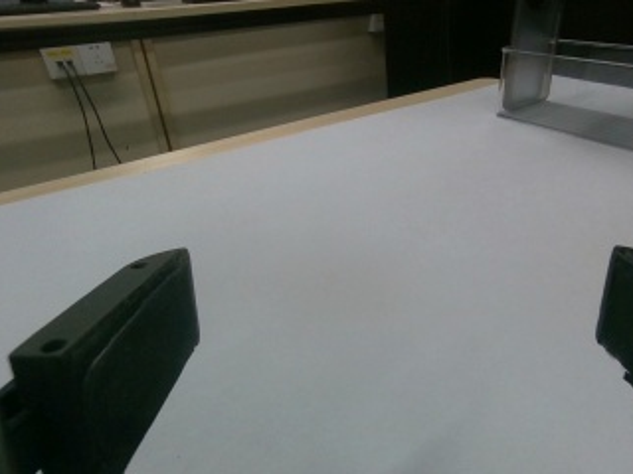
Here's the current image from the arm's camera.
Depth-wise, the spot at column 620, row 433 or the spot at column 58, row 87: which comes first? the spot at column 620, row 433
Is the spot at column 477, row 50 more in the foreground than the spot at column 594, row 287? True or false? false
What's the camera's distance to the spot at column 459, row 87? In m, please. 0.676 meters
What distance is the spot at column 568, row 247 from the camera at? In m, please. 0.256 meters
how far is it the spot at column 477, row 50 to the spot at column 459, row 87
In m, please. 0.844 meters
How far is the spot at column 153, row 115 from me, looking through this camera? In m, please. 1.440 meters
